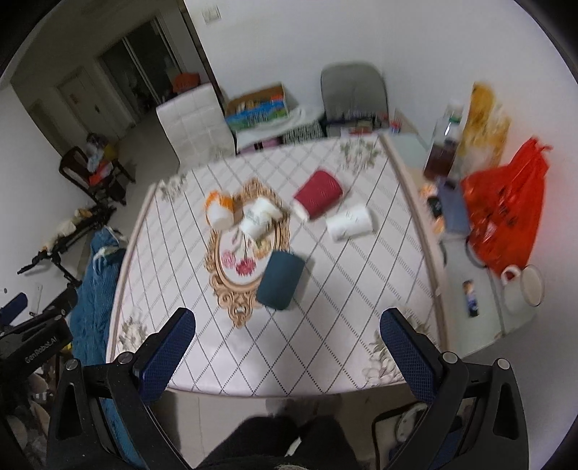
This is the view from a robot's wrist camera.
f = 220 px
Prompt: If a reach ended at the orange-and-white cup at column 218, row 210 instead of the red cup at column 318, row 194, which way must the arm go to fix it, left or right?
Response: right

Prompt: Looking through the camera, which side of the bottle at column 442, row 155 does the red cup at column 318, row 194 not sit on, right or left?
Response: right

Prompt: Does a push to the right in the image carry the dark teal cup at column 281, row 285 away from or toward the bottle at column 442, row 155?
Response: toward

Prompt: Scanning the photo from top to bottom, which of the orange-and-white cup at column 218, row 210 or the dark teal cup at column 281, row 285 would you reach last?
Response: the dark teal cup

